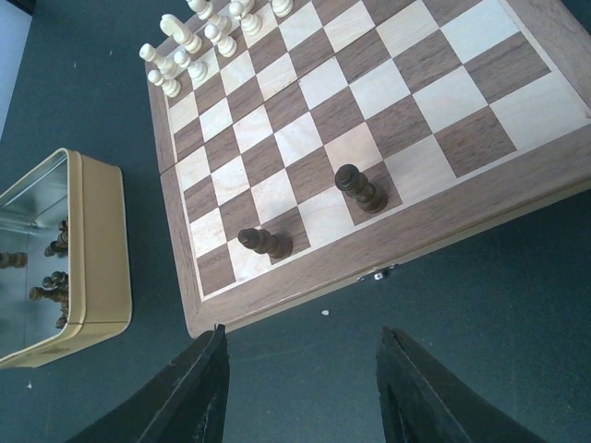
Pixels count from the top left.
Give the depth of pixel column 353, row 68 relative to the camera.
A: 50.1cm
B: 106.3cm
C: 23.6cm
C

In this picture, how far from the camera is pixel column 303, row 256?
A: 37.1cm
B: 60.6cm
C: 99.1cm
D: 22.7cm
D

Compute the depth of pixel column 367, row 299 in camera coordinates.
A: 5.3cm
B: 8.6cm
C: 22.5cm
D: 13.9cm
C

